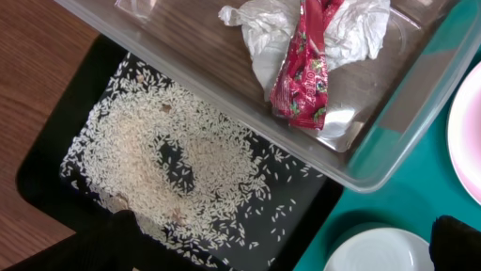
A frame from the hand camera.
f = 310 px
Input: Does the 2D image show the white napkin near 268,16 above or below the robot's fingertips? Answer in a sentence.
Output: In the 2D image, the white napkin near 268,16 is above the robot's fingertips.
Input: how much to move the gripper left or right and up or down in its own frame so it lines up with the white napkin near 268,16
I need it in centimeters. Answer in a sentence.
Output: The alignment correction needed for the white napkin near 268,16 in the gripper's own frame is 1.6 cm to the left and 3.6 cm up.
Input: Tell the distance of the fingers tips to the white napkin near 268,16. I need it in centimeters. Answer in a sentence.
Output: The gap from the gripper tips to the white napkin near 268,16 is around 20.6 cm.
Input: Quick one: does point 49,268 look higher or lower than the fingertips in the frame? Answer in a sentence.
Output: Point 49,268 is lower in the frame.
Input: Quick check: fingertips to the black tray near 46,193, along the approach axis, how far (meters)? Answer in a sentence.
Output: In the gripper's forward direction, the gap from the tips to the black tray near 46,193 measures 0.175 m.
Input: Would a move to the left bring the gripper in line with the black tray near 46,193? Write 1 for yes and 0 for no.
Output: 1
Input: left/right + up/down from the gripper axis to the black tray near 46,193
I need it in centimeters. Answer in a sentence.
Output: To line the gripper up with the black tray near 46,193 in its own frame, it should move 24.9 cm to the left and 13.4 cm down.
